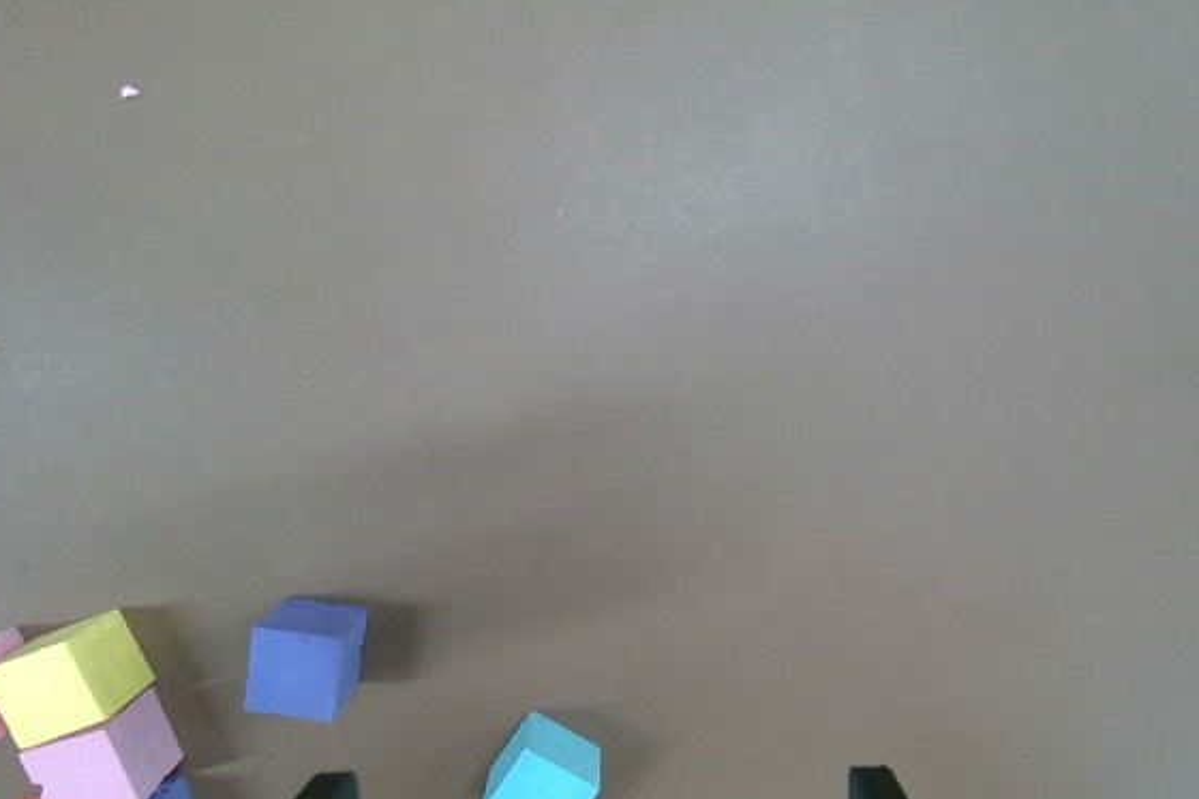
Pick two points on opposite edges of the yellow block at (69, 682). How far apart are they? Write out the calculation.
Physical size ≈ 6.6 cm
Edge pixels: (45, 634), (90, 724)
Size in the image = √((90 - 45)² + (724 - 634)²) = 101 px
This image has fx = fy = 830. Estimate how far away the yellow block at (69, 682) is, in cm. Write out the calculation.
Distance from the camera = focal length · physical size / size in the image = 830 · 6.6 / 101 = 54.2 cm
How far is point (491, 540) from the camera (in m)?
0.59
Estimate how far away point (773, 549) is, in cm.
60.0
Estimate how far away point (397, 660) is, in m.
0.60
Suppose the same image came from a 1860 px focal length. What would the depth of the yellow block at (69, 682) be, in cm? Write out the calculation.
Distance from the camera = focal length · physical size / size in the image = 1860 · 6.6 / 101 = 121.5 cm
